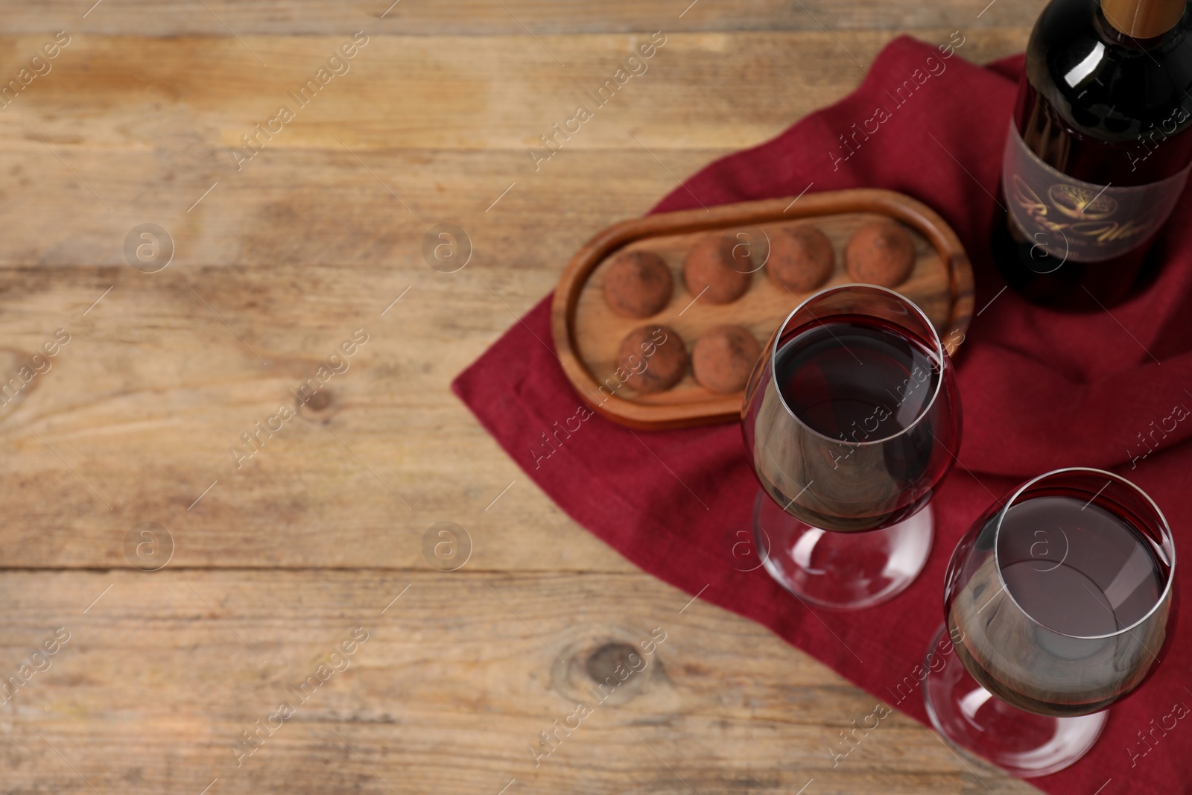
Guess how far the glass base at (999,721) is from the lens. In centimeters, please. around 58cm
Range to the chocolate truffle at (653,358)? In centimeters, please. around 63cm
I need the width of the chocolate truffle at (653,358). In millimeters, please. around 31mm
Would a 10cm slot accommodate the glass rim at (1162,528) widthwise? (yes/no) yes
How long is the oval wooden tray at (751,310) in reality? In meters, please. around 0.19m
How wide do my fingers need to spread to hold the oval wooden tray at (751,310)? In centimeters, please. around 10cm
